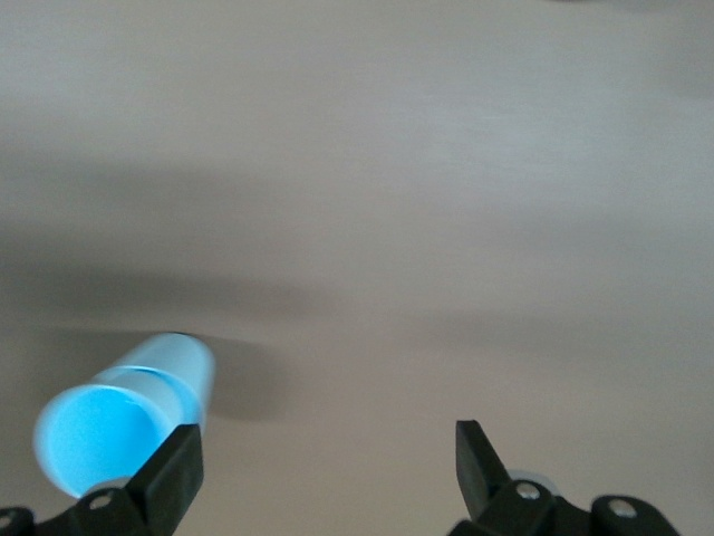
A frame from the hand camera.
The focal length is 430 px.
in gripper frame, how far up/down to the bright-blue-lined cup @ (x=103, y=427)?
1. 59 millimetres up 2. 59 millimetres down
2
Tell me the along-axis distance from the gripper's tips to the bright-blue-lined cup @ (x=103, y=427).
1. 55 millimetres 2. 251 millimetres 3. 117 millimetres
3
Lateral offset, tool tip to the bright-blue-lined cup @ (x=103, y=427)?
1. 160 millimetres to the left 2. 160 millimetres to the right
1
